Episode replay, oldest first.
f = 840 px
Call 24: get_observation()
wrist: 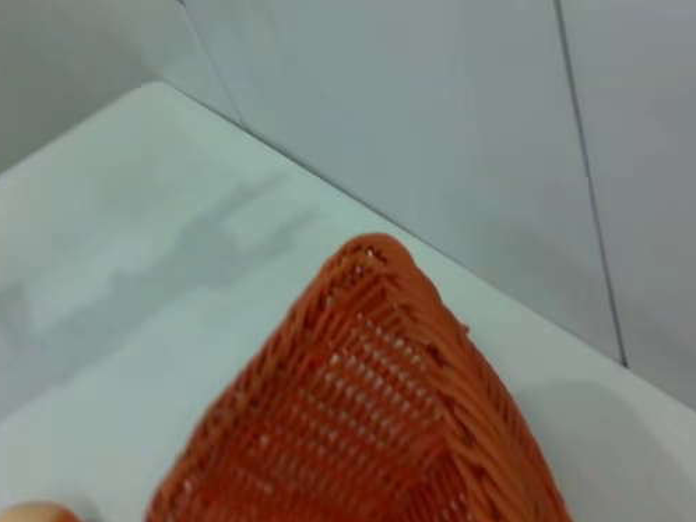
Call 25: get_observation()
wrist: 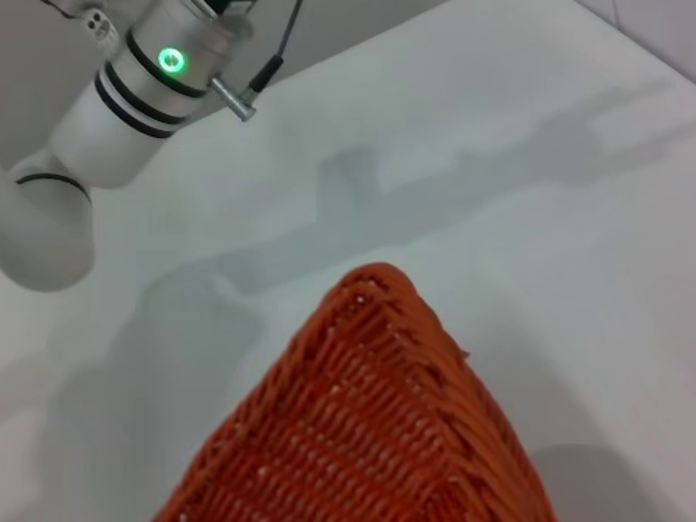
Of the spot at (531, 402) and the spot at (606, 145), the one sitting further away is the spot at (606, 145).
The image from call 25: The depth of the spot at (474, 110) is 0.692 m.
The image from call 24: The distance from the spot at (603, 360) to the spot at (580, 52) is 0.190 m.
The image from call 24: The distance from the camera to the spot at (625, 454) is 0.405 m.
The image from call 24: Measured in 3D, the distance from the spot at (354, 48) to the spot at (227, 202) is 0.239 m.
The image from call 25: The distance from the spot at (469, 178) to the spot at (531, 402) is 0.211 m.
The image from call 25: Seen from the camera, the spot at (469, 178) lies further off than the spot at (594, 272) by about 0.113 m.
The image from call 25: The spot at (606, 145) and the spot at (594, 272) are 0.118 m apart.
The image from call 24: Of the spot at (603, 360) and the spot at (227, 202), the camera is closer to the spot at (603, 360).
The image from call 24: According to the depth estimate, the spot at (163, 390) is 0.551 m from the camera.
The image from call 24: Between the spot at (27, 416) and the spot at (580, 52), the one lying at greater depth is the spot at (27, 416).
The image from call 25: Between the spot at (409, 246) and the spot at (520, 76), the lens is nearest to the spot at (409, 246).
